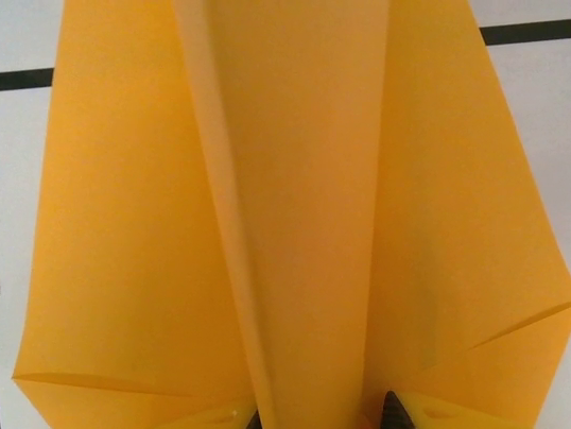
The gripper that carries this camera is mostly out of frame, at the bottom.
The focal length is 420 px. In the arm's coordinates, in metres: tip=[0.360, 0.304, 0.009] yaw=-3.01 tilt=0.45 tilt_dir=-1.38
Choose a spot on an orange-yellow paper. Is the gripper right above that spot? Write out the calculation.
Orange-yellow paper: at (292, 215)
Spot straight below the gripper: (328, 414)
Gap right in the picture ≈ -0.005 m
Gap up in the picture ≈ 0.042 m
Picture right, in the arm's axes = (cos(yaw), sin(yaw)) = (cos(-3.01), sin(-3.01)) = (-0.991, -0.131)
Picture up, in the arm's axes = (-sin(yaw), cos(yaw)) = (0.131, -0.991)
Move = gap right × picture right + gap up × picture up = -0.005 × (-0.991, -0.131) + 0.042 × (0.131, -0.991) = (0.010, -0.041) m
Goal = tip + move = (0.360, 0.304) + (0.010, -0.041) = (0.370, 0.263) m
Length of the move = √(0.010² + (-0.041)²) = 0.042 m
Lined up (within 0.02 m)? 0.042 ≥ 0.02, so no
